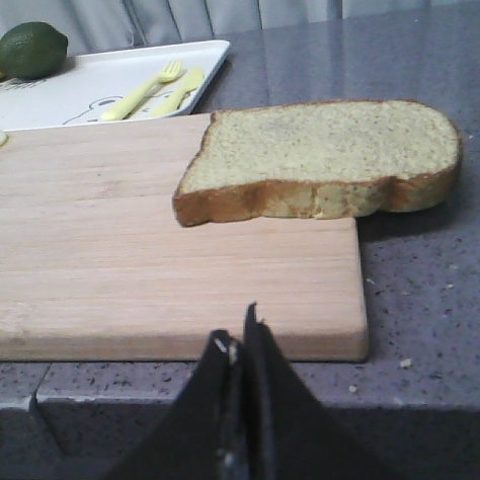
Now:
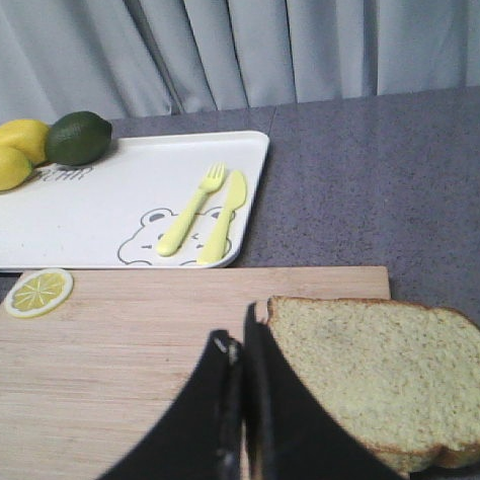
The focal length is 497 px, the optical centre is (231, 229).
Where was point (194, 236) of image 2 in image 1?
[144, 110]
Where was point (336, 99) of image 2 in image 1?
[301, 23]
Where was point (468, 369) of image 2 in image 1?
[422, 132]
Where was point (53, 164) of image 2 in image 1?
[6, 80]
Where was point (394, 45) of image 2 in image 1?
out of view
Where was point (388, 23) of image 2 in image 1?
out of view
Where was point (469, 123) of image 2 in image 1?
[432, 25]
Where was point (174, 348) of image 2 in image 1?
[108, 167]
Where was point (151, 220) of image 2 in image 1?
[100, 104]
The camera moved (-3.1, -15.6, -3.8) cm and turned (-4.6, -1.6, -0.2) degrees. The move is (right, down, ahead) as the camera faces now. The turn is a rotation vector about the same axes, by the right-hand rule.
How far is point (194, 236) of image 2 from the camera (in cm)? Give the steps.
In image 1: (144, 110)
Lens distortion: small
Corrected for the turn = (144, 110) rotated by (4.6, 1.6, 0.2) degrees = (157, 67)
Disparity in y = 67 - 236 = -169 px
Pixels from centre = 67 - 229 = -162 px
Depth = (focal length · move down - pixels from centre · move ahead) / disparity = (497 · (-15.6) - (-162) · (-3.8)) / (-169) = (-7753.2 - 615.6) / (-169) = -8368.8 / (-169) = 49.5 cm
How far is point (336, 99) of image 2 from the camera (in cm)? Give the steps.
In image 1: (301, 23)
Lens distortion: small
Corrected for the turn = (301, 23) rotated by (4.6, 1.6, 0.2) degrees = (319, -26)
Disparity in y = -26 - 99 = -125 px
Pixels from centre = -26 - 229 = -255 px
Depth = (focal length · move down - pixels from centre · move ahead) / disparity = (497 · (-15.6) - (-255) · (-3.8)) / (-125) = (-7753.2 - 969) / (-125) = -8722.2 / (-125) = 69.8 cm
